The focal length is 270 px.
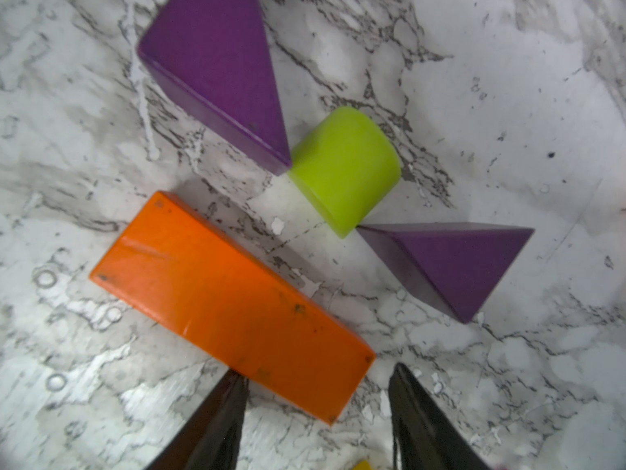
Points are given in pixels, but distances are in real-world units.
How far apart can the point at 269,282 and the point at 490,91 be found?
12.2cm

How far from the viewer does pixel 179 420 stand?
0.098m

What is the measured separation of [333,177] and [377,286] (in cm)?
5.0

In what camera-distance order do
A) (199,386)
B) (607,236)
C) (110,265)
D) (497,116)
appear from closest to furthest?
(110,265)
(199,386)
(497,116)
(607,236)

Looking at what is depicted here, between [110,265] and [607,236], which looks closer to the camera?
[110,265]

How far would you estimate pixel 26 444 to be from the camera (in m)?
0.088

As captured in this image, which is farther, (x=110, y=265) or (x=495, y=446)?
(x=495, y=446)

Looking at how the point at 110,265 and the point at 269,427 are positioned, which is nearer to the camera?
the point at 110,265

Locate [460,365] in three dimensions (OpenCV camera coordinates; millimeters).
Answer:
(69, 57, 127)

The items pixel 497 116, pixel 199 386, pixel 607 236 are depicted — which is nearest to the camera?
pixel 199 386

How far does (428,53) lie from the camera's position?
108mm

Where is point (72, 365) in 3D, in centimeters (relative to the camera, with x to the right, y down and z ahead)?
(-7.5, 3.8, 8.9)

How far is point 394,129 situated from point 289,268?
0.066 metres

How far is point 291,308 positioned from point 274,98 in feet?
0.188

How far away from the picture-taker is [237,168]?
95mm

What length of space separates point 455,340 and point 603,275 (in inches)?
3.94

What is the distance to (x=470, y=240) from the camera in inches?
3.39

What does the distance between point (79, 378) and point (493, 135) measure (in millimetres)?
178

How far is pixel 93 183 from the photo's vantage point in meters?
0.085

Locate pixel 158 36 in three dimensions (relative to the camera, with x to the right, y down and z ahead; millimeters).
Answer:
(-34, -41, 61)

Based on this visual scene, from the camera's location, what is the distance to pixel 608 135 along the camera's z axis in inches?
5.42

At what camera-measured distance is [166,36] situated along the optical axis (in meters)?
0.061

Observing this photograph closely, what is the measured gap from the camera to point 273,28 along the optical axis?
9.3 centimetres
